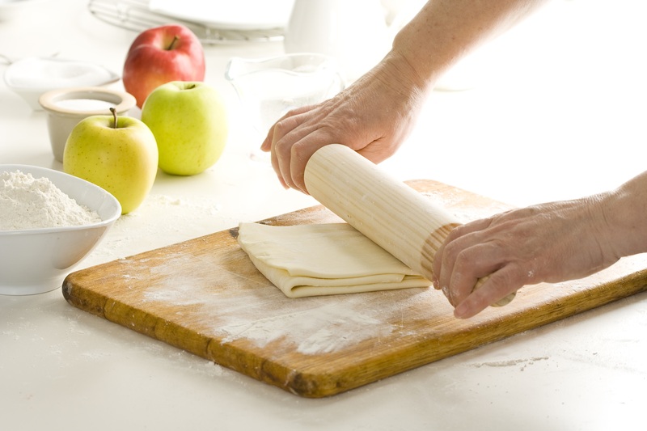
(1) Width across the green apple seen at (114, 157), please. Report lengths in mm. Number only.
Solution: 81
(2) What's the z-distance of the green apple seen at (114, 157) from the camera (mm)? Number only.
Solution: 1098
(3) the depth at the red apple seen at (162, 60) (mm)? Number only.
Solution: 1378
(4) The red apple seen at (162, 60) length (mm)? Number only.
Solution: 88
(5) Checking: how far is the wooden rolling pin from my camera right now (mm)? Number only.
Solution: 1013
